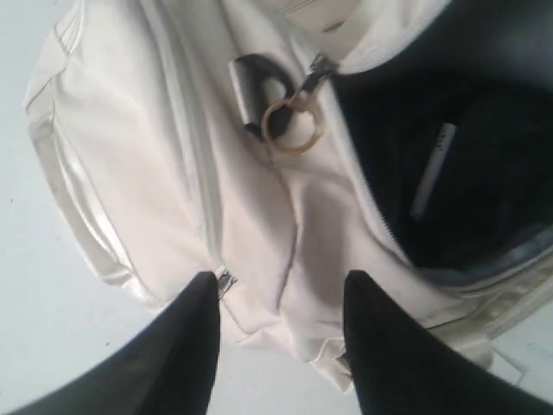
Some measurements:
**Report fingertip-to-white marker range. Answer in cm. No need to be exact. Answer in a sentence.**
That's about 30 cm.

